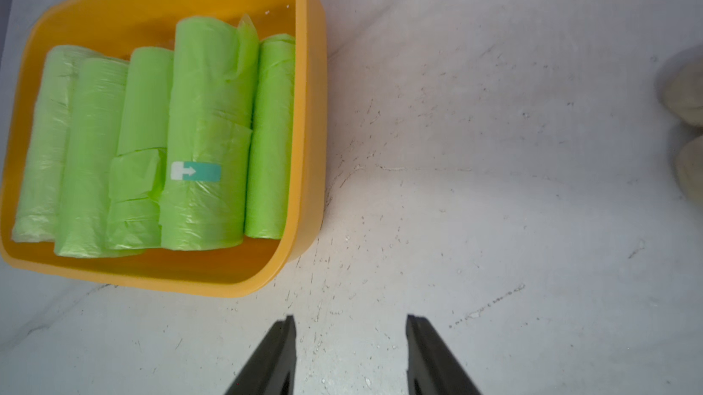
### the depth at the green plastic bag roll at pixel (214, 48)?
roughly 0.175 m

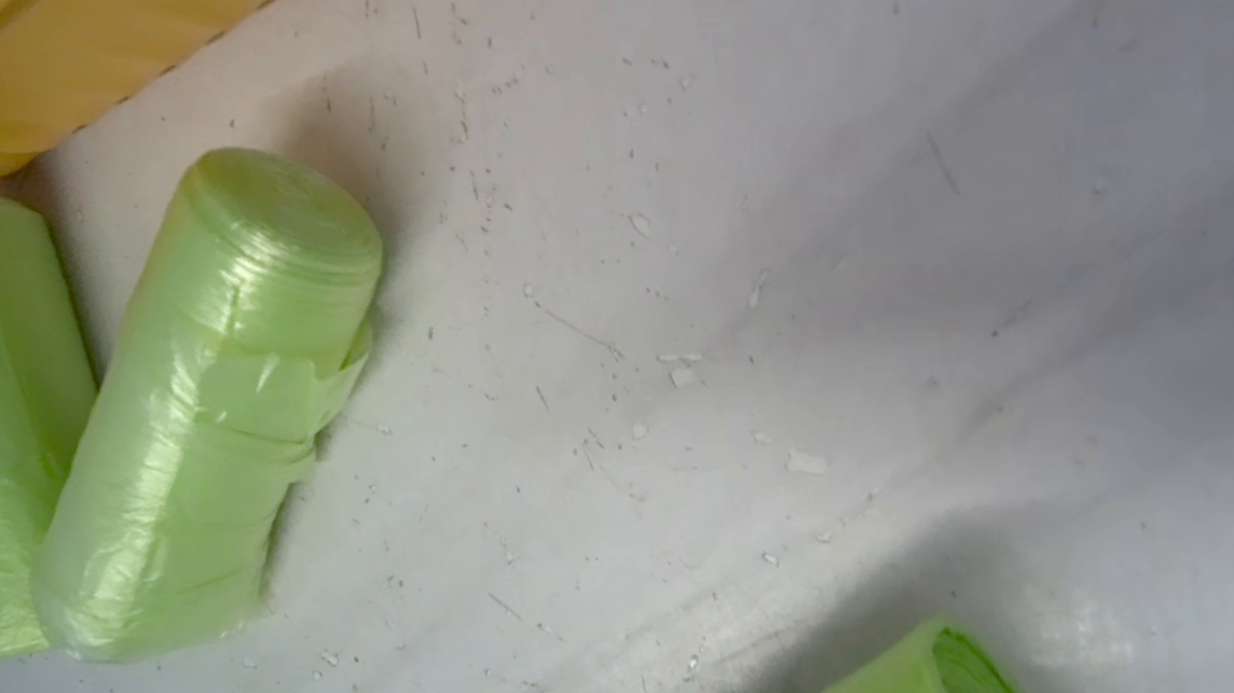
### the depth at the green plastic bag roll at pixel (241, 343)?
roughly 0.173 m

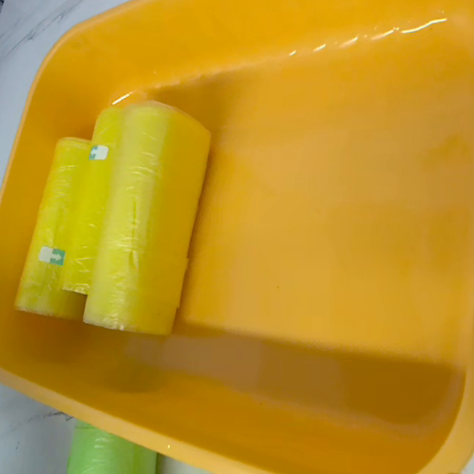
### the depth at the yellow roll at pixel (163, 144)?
roughly 0.313 m

